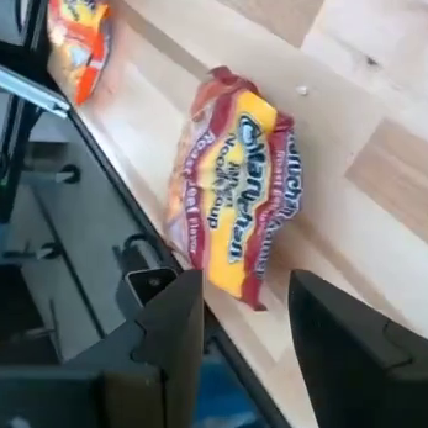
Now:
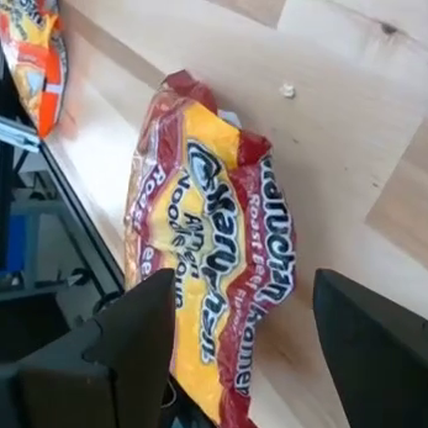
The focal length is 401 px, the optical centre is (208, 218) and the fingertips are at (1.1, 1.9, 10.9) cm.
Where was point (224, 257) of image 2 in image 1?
[252, 193]
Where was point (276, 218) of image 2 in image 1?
[294, 166]
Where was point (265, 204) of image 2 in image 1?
[288, 156]
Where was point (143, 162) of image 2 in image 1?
[196, 127]
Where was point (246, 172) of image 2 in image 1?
[277, 136]
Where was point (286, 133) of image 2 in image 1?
[300, 118]
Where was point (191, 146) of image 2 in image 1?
[243, 117]
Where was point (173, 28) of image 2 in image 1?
[218, 35]
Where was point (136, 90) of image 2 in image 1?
[178, 76]
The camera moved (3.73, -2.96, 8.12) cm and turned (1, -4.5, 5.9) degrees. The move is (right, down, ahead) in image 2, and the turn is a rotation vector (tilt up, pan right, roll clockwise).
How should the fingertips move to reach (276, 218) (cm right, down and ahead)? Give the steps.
Match in image 1: (294, 166)
Lens distortion: small
Corrected for the turn = (294, 166) rotated by (-1, 4.5, -5.9) degrees = (322, 162)
Shift in y = 162 - 218 = -56 px
Pixels from centre = 162 - 218 = -56 px
Depth = (focal length * move down - pixels from centre * move ahead) / shift = (401 * (-2.96) - (-56) * 8.12) / (-56) = (-1186.96 - (-454.72)) / (-56) = -732.24 / (-56) = 13.1 cm
Right of the camera = (x - centre x) * depth / focal length = (276 - 208) * 13.1 / 401 = 2.2 cm
Down from the camera = (y - centre y) * depth / focal length = (218 - 218) * 13.1 / 401 = 0.0 cm
Offset = (right, down, depth) - fingertips = (2.2, 0.0, 13.1) - (1.1, 1.9, 10.9) = (1.1, -1.9, 2.2) cm
Between the fingers? no
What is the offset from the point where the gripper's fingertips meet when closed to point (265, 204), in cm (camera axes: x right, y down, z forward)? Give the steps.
Match in image 1: (288, 156)
Lens distortion: small
Corrected for the turn = (288, 156) rotated by (-1, 4.5, -5.9) degrees = (314, 152)
Shift in y = 152 - 204 = -52 px
Pixels from centre = 152 - 218 = -66 px
Depth = (focal length * move down - pixels from centre * move ahead) / shift = (401 * (-2.96) - (-66) * 8.12) / (-52) = (-1186.96 - (-535.92)) / (-52) = -651.04 / (-52) = 12.5 cm
Right of the camera = (x - centre x) * depth / focal length = (265 - 208) * 12.5 / 401 = 1.8 cm
Down from the camera = (y - centre y) * depth / focal length = (204 - 218) * 12.5 / 401 = -0.4 cm
Offset = (right, down, depth) - fingertips = (1.8, -0.4, 12.5) - (1.1, 1.9, 10.9) = (0.7, -2.3, 1.6) cm
Between the fingers? no
